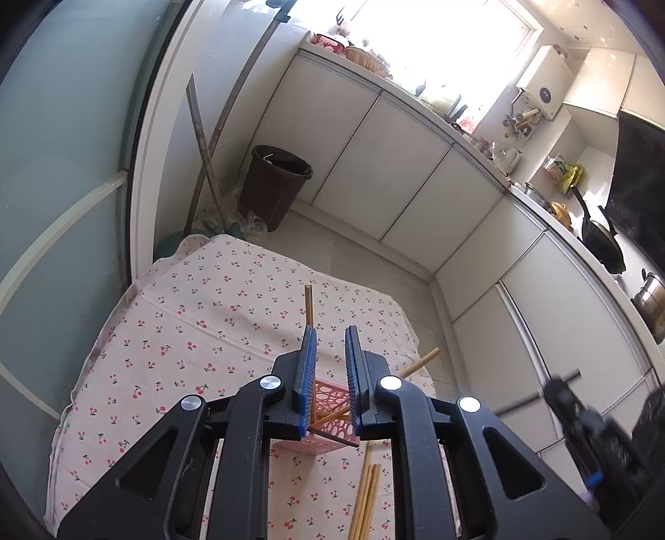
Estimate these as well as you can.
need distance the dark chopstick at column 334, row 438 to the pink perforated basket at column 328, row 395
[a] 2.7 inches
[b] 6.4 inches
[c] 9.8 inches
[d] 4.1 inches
a
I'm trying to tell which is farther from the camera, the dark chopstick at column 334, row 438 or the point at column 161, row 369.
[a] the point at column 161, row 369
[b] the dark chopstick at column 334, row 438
a
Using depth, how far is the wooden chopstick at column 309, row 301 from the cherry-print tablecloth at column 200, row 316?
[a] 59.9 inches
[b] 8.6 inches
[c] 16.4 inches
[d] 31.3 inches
b
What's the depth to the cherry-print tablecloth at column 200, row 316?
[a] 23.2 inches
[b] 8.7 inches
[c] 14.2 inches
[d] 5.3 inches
c
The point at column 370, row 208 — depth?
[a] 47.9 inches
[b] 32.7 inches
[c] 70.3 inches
a
